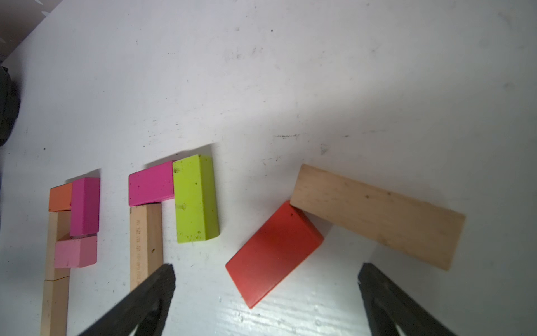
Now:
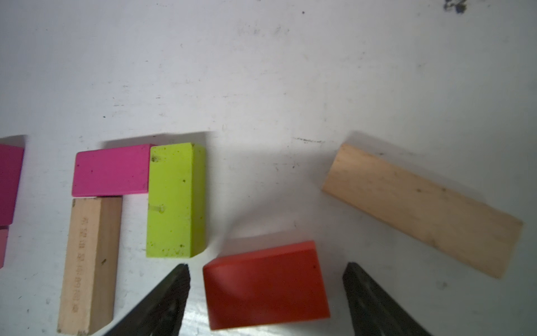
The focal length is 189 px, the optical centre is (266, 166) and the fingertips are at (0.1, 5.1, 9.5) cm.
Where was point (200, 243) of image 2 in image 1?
[212, 229]
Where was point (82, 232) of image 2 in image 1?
[138, 230]
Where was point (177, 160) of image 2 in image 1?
[190, 168]
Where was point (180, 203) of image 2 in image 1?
[195, 200]
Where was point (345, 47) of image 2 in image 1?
[308, 51]
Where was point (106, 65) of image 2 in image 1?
[141, 108]
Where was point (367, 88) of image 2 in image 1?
[330, 82]
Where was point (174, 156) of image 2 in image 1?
[188, 166]
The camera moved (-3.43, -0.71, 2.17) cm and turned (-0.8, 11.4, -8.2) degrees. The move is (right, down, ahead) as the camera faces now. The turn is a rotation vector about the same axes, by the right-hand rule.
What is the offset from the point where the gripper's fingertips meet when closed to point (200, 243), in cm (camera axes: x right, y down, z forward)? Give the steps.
Match in image 1: (212, 229)
Lens distortion: small
With the camera's turn undone = (212, 229) rotated by (0.8, -11.4, 8.2) degrees = (159, 220)
Shift in x = 159 - 200 = -41 px
Pixels from centre = 159 - 266 = -107 px
Depth = (focal length * move right - pixels from centre * move ahead) / shift = (189 * (-3.43) - (-107) * 2.17) / (-41) = (-648.27 - (-232.19)) / (-41) = -416.08 / (-41) = 10.1 cm
Right of the camera ~ -3.6 cm
Down from the camera ~ 3.9 cm
Offset = (right, down, depth) - fingertips = (-3.6, 3.9, 10.1) - (0.1, 5.1, 9.5) = (-3.7, -1.2, 0.6) cm
Between the fingers? maybe
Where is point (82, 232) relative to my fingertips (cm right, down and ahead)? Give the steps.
Match in image 1: (138, 230)
Lens distortion: small
With the camera's turn undone = (138, 230) rotated by (0.8, -11.4, 8.2) degrees = (65, 213)
Shift in y = 213 - 232 = -19 px
Pixels from centre = 213 - 166 = 47 px
Depth = (focal length * move down - pixels from centre * move ahead) / shift = (189 * (-0.71) - 47 * 2.17) / (-19) = (-134.19 - 101.99) / (-19) = -236.18 / (-19) = 12.4 cm
Right of the camera ~ -12.1 cm
Down from the camera ~ 4.1 cm
Offset = (right, down, depth) - fingertips = (-12.1, 4.1, 12.4) - (0.1, 5.1, 9.5) = (-12.2, -1.0, 2.9) cm
Between the fingers? no
